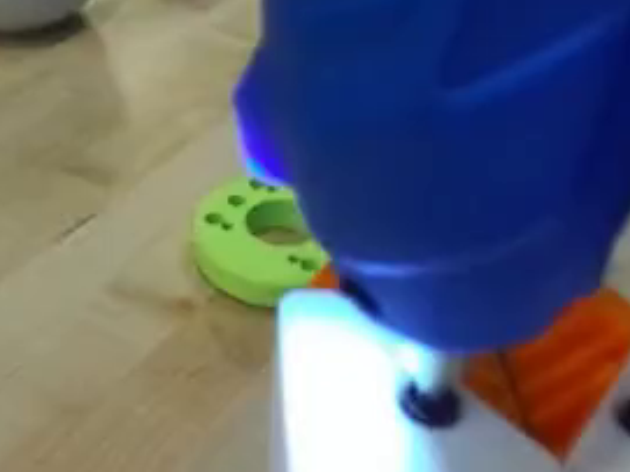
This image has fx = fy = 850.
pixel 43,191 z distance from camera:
47.1 centimetres.
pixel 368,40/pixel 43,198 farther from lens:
Pixel 43,198.
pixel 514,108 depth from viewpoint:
9.8 centimetres.
